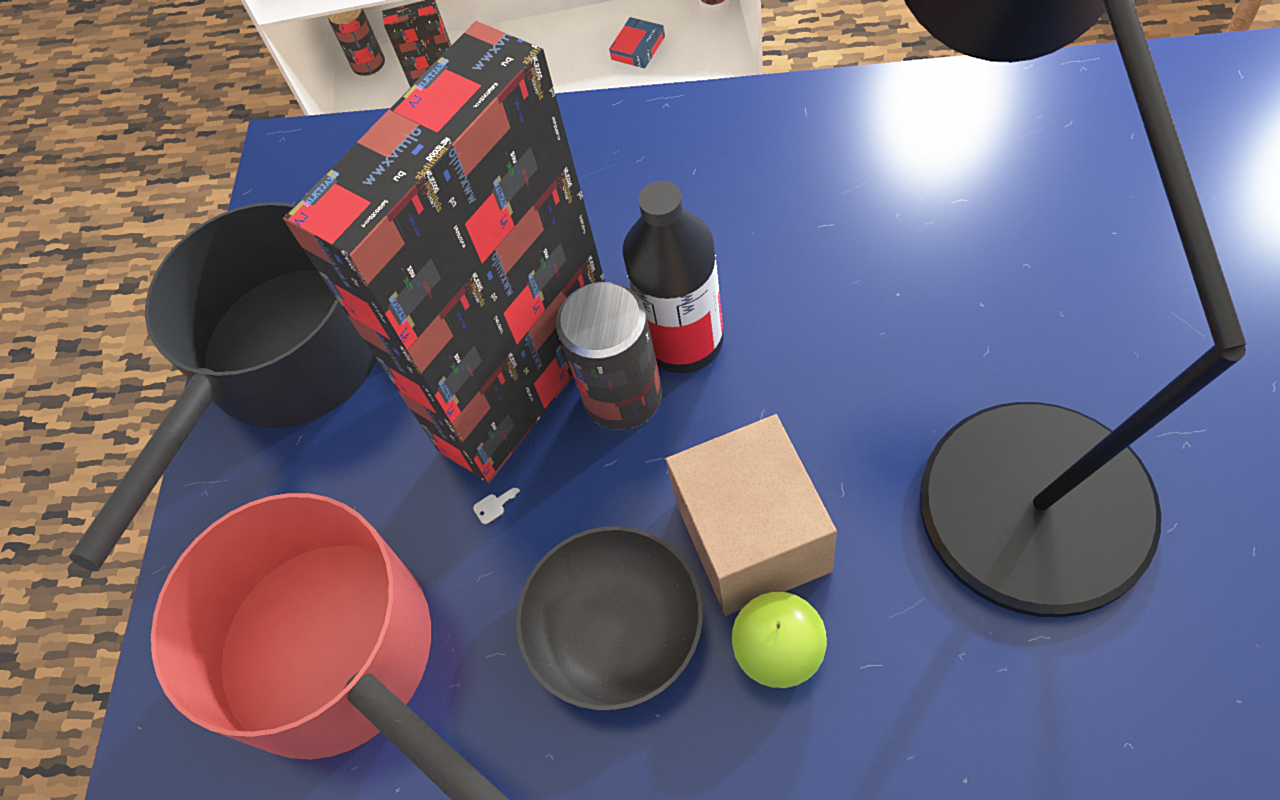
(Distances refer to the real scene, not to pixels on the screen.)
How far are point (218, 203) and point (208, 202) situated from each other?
0.02 metres

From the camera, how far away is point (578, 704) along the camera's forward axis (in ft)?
2.36

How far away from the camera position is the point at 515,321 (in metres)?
0.77

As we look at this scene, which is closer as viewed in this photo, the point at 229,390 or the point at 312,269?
the point at 229,390

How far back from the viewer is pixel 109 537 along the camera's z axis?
0.73 m

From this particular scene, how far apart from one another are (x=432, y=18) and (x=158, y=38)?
0.73 m

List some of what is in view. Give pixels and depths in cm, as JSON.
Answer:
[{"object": "key", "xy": [494, 506], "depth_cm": 83.4}, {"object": "box", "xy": [460, 245], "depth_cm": 66.4}]

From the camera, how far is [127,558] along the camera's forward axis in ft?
5.23

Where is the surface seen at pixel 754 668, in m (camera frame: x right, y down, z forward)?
(0.077, 0.180, 0.708)

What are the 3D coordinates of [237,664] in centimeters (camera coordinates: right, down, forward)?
(-30.4, 20.0, 79.7)

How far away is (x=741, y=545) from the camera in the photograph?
710 mm

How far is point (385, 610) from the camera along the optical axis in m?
0.80

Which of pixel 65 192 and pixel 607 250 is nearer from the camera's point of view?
pixel 607 250

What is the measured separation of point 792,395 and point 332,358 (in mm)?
375

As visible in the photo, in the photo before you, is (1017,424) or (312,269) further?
(312,269)

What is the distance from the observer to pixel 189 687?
2.410ft

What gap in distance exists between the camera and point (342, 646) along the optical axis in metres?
0.79

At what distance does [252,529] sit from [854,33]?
5.045 feet
